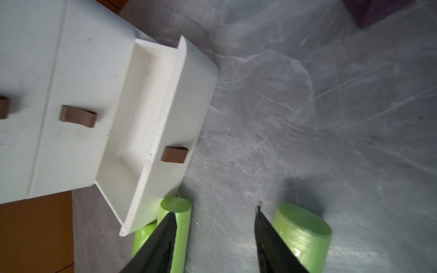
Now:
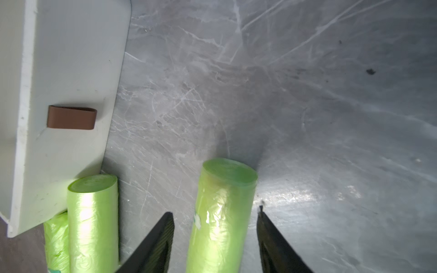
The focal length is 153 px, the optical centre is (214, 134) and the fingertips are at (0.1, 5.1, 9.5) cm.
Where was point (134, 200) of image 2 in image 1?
[202, 224]
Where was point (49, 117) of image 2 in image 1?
[163, 154]
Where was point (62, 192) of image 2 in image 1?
[155, 208]
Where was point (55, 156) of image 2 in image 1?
[159, 180]
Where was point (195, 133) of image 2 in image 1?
[265, 177]
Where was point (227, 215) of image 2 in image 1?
[305, 262]
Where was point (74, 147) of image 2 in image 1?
[168, 175]
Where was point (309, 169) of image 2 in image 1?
[389, 233]
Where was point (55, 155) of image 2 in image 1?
[158, 180]
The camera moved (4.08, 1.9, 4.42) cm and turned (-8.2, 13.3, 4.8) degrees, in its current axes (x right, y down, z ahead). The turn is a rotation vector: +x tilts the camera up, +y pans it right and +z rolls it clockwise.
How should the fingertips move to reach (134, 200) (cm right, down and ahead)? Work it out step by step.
In image 1: (202, 224)
Lens distortion: small
Without the rotation = (202, 224) rotated by (8.2, -13.3, -4.8) degrees = (174, 202)
Shift in x = 174 - 134 = 40 px
Pixels from centre = 174 - 214 = -40 px
Depth = (focal length * move right - pixels from centre * move ahead) / shift = (153 * 4.08 - (-40) * 4.42) / 40 = (624.24 - (-176.8)) / 40 = 801.04 / 40 = 20.0 cm
Right of the camera: about -10.5 cm
Down from the camera: about 8.1 cm
From the fingertips = (right, down, depth) - fingertips = (-10.5, 8.1, 20.0) - (0.1, 5.1, 9.5) = (-10.6, 3.0, 10.5) cm
Between the fingers? no
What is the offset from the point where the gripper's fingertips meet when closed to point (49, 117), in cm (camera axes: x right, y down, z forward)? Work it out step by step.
In image 1: (163, 154)
Lens distortion: small
Without the rotation = (163, 154) rotated by (8.2, -13.3, -4.8) degrees = (121, 139)
Shift in x = 121 - 49 = 72 px
Pixels from centre = 121 - 214 = -93 px
Depth = (focal length * move right - pixels from centre * move ahead) / shift = (153 * 4.08 - (-93) * 4.42) / 72 = (624.24 - (-411.06)) / 72 = 1035.3 / 72 = 14.4 cm
Right of the camera = (x - centre x) * depth / focal length = (49 - 214) * 14.4 / 153 = -15.5 cm
Down from the camera = (y - centre y) * depth / focal length = (117 - 134) * 14.4 / 153 = -1.6 cm
From the fingertips = (right, down, depth) - fingertips = (-15.5, -1.6, 14.4) - (0.1, 5.1, 9.5) = (-15.6, -6.7, 4.9) cm
Between the fingers? no
